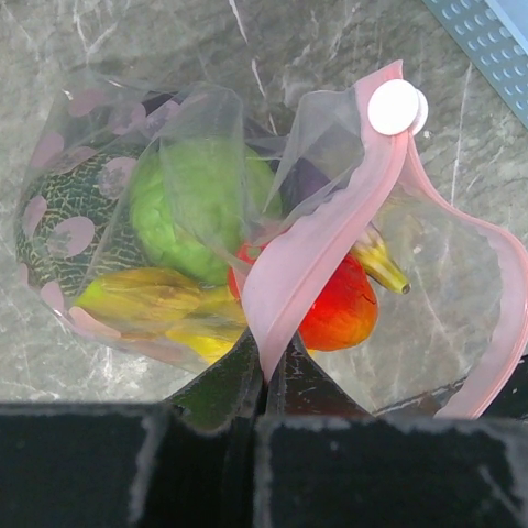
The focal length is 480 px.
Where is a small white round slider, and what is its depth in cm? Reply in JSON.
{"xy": [398, 109], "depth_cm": 13.5}
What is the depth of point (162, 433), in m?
0.035
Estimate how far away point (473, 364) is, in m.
0.438
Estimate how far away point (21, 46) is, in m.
0.331
